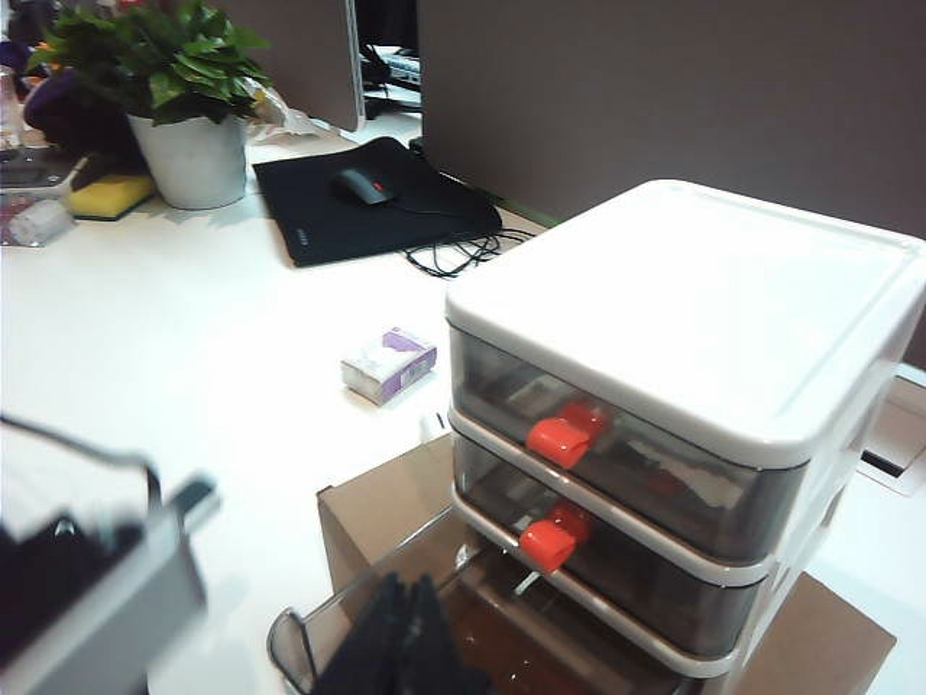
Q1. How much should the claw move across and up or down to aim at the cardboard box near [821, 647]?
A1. right: 16.0 centimeters / down: 18.3 centimeters

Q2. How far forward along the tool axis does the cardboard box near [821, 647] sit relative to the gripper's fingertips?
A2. 11.9 centimeters

